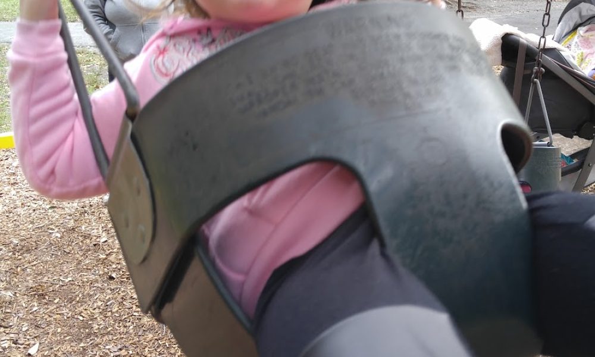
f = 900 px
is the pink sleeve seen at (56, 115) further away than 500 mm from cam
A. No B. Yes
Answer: B
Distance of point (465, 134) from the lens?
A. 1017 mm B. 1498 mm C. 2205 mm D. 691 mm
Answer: D
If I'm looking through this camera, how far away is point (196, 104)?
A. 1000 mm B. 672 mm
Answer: B
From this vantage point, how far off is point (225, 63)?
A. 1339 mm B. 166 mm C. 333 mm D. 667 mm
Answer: D
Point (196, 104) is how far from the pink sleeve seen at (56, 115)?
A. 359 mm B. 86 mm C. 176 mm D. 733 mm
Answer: C
